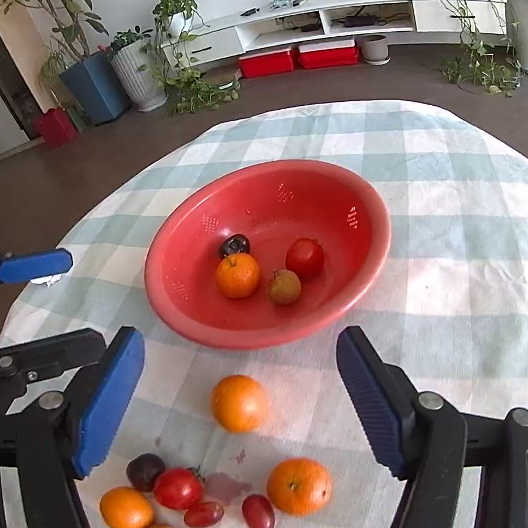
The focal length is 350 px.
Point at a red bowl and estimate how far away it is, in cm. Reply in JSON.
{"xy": [238, 337], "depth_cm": 20.6}
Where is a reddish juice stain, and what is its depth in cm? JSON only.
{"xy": [224, 481], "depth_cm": 19.4}
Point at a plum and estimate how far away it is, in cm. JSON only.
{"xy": [145, 471], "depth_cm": 19.4}
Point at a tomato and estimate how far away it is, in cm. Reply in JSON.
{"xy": [177, 488], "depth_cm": 17.6}
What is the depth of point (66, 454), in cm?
5.9
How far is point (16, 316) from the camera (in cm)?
37.8
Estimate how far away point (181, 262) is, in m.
0.31
